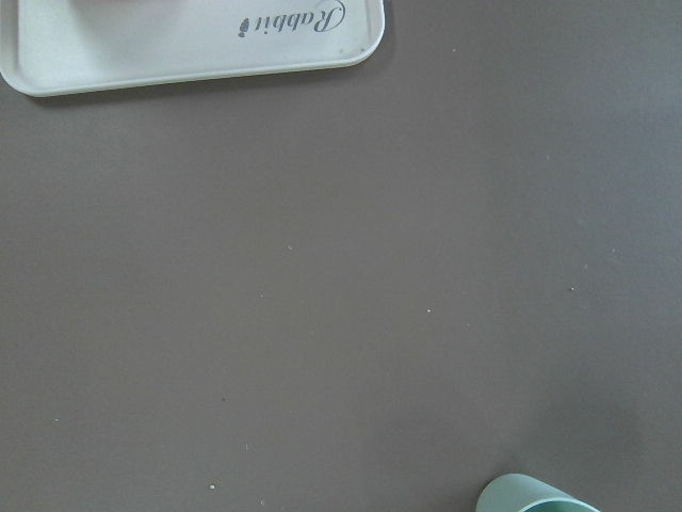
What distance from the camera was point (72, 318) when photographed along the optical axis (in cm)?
38.4

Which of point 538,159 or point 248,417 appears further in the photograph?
point 538,159

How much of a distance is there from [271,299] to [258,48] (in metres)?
0.207

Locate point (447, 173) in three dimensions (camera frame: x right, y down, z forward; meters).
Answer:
(0.085, -0.069, 0.400)

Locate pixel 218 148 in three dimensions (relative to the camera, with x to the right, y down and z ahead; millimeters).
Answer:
(-99, -89, 401)

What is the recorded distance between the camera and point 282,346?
1.256ft

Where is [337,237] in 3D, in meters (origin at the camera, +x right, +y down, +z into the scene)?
(-0.003, -0.017, 0.393)

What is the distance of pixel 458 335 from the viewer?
0.385 meters

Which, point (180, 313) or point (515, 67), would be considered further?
point (515, 67)

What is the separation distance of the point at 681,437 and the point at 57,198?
20.52 inches

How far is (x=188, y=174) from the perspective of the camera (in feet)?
1.309

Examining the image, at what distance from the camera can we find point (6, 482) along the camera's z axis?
1.209ft

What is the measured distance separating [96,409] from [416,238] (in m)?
0.278

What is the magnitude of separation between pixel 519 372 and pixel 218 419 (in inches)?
9.14

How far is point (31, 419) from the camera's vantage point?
0.374m

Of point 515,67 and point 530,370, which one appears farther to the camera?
point 515,67

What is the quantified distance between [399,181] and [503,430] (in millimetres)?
208

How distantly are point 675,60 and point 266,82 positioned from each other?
342mm

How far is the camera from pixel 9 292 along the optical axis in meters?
0.386

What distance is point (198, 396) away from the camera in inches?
14.87

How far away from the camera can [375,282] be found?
38.9cm
